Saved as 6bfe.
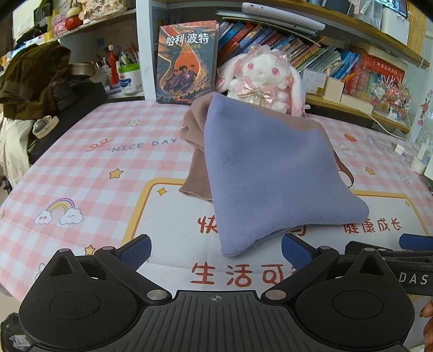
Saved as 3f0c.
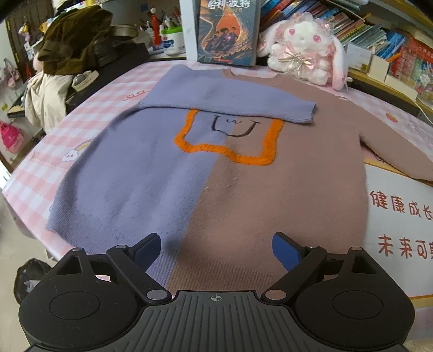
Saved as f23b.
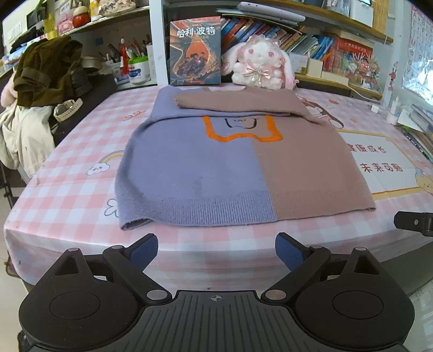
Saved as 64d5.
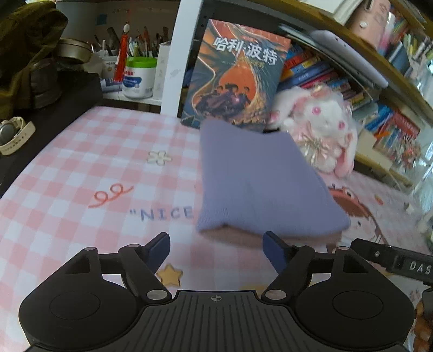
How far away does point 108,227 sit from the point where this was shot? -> 7.6 inches
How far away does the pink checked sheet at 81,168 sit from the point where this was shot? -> 9.5 inches
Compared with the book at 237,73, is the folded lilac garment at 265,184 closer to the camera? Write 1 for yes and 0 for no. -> 1
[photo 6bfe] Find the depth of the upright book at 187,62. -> 17.2 inches
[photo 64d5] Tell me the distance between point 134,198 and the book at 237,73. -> 11.0 inches
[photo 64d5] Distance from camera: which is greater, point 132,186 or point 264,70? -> point 264,70
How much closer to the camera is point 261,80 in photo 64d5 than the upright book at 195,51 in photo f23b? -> 7.2 inches
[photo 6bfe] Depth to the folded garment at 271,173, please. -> 8.8 inches
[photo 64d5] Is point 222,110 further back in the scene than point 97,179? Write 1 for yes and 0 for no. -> 1
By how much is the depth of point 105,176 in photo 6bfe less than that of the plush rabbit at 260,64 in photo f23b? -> 8.3 inches
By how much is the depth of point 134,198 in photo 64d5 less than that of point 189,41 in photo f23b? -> 10.4 inches
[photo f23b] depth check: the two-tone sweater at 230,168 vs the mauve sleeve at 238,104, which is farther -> the mauve sleeve
